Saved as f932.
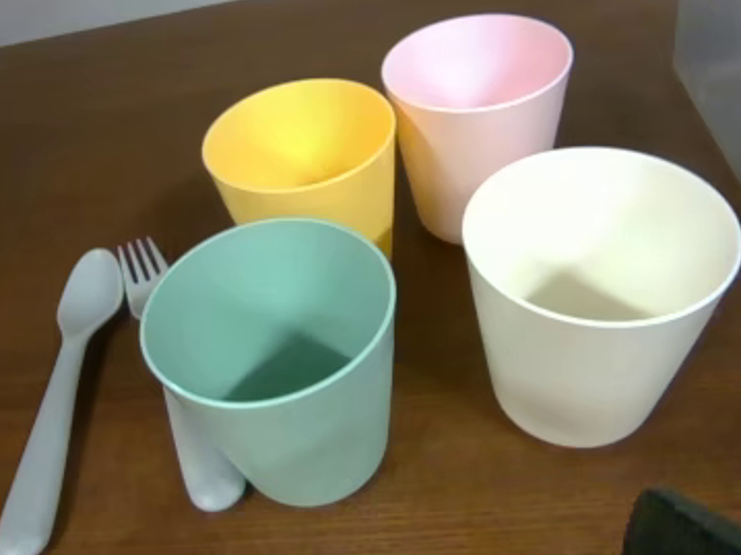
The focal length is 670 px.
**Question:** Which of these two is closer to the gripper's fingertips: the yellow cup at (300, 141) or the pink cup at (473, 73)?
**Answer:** the yellow cup

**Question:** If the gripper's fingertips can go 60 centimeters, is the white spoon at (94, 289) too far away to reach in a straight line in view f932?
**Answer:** nope

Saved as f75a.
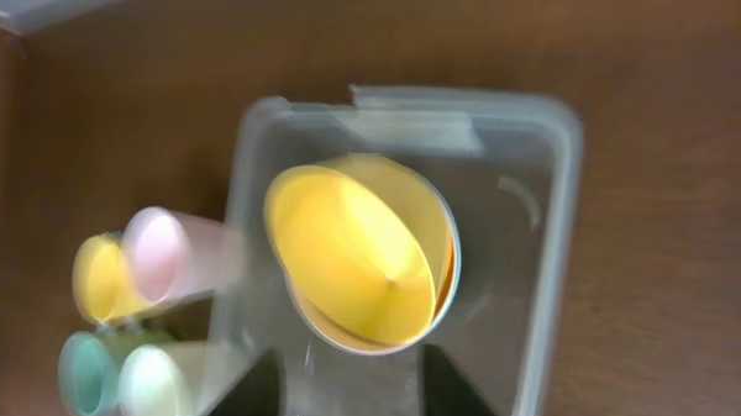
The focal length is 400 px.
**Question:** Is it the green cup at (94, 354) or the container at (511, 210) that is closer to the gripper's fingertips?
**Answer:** the container

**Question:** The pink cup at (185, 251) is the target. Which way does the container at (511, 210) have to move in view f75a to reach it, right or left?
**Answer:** left

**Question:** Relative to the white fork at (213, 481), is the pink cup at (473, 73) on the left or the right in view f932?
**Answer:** right

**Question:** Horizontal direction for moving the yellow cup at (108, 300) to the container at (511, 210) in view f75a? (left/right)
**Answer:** right

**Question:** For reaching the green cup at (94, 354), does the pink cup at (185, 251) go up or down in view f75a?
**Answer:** down

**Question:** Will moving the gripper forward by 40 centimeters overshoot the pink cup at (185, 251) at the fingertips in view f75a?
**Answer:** yep

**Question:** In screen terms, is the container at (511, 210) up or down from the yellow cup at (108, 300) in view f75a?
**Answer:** up

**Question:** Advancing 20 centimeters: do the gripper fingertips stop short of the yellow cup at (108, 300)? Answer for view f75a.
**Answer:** yep

